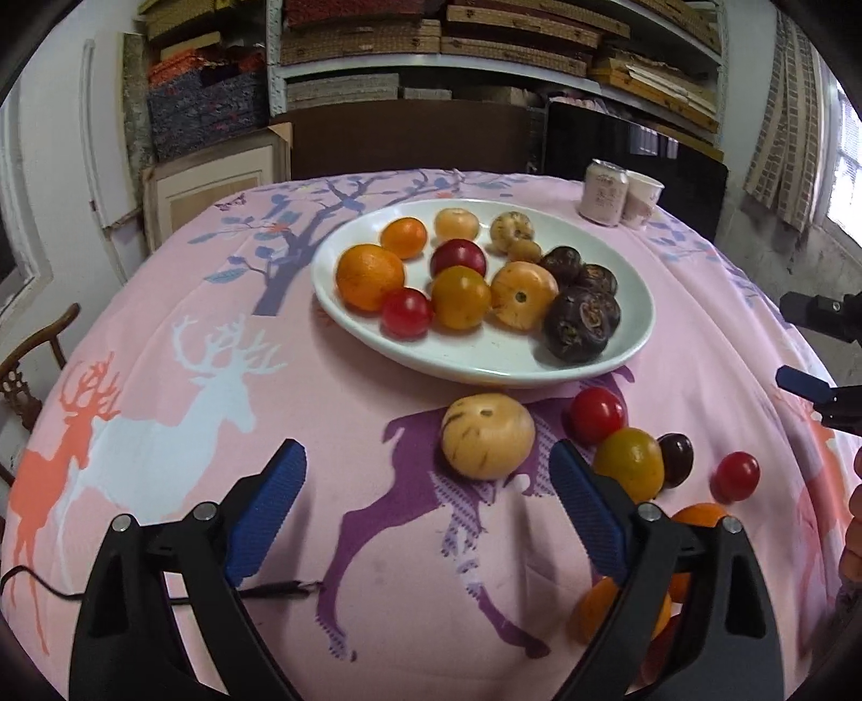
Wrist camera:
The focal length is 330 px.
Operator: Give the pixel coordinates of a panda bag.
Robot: no panda bag visible
Operator: Find a pale melon and give the pixel.
Robot: (486, 436)
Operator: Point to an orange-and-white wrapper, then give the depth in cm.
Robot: not in frame
